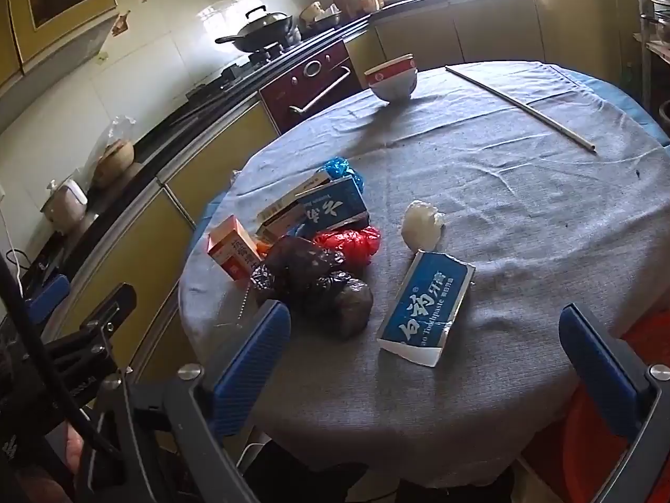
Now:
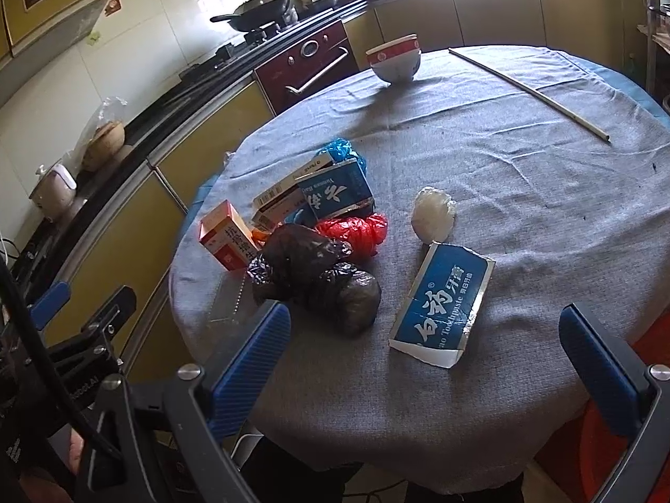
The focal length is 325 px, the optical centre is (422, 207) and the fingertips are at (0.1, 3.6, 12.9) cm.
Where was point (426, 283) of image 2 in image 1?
[411, 288]
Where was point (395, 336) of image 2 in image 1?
[382, 336]
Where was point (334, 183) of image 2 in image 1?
[331, 198]
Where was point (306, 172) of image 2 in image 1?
[305, 188]
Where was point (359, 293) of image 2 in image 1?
[352, 299]
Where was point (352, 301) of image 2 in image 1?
[345, 306]
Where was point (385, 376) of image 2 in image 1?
[375, 375]
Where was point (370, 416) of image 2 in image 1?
[360, 411]
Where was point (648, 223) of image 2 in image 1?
[629, 228]
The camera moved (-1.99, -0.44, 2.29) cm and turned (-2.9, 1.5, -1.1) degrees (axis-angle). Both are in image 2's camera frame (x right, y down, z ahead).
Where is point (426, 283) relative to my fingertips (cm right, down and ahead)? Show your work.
Match in image 1: (411, 288)
Lens distortion: small
Corrected for the turn = (411, 288) rotated by (2.9, -1.5, 1.1) degrees = (401, 271)
Shift in x = 401 - 426 = -25 px
Pixels from centre = 401 - 422 = -21 px
Depth = (focal length * move right - pixels from centre * move ahead) / shift = (325 * (-1.99) - (-21) * 2.29) / (-25) = (-646.75 - (-48.09)) / (-25) = -598.66 / (-25) = 23.9 cm
Right of the camera = (x - centre x) * depth / focal length = (426 - 422) * 23.9 / 325 = 0.3 cm
Down from the camera = (y - centre y) * depth / focal length = (283 - 207) * 23.9 / 325 = 5.6 cm
Offset = (right, down, depth) - fingertips = (0.3, 5.6, 23.9) - (0.1, 3.6, 12.9) = (0.2, 2.0, 11.0) cm
Between the fingers? no
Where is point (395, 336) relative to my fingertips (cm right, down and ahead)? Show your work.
Match in image 1: (382, 336)
Lens distortion: too large to triangulate
Estimated depth ~ 21.3 cm
Right of the camera ~ -1.8 cm
Down from the camera ~ 9.0 cm
Offset = (right, down, depth) - fingertips = (-1.8, 9.0, 21.3) - (0.1, 3.6, 12.9) = (-1.9, 5.4, 8.4) cm
Between the fingers? no
